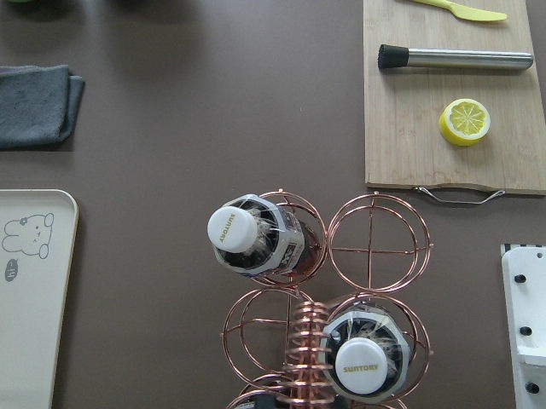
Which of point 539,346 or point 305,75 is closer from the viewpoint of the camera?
point 539,346

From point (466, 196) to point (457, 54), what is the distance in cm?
20.2

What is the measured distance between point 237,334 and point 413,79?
1.388 ft

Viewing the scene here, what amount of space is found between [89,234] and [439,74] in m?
0.530

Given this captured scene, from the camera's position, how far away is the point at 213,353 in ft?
1.543

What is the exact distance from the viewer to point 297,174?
0.533 meters

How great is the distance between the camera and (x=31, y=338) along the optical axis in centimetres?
47.5

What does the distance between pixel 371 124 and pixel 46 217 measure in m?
0.449

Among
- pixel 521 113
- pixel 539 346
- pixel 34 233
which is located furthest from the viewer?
pixel 521 113

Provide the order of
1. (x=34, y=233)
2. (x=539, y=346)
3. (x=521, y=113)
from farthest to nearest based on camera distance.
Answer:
1. (x=521, y=113)
2. (x=34, y=233)
3. (x=539, y=346)

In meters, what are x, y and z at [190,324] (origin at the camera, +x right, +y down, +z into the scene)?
(-0.100, 0.142, 0.480)

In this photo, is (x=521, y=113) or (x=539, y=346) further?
(x=521, y=113)

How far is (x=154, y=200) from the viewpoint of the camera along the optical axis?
525mm

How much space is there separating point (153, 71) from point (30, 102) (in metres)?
0.177

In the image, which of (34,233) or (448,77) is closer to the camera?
(34,233)

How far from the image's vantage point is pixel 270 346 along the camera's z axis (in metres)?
0.471

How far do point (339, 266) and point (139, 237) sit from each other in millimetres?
258

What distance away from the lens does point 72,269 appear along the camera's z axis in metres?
0.499

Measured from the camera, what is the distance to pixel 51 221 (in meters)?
0.516

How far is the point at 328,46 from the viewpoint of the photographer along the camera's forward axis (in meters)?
0.590

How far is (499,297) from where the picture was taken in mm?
485

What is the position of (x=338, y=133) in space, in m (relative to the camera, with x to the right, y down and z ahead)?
(0.090, -0.102, 0.549)

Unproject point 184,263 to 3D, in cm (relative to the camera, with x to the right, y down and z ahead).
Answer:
(-11.2, 7.2, 50.1)
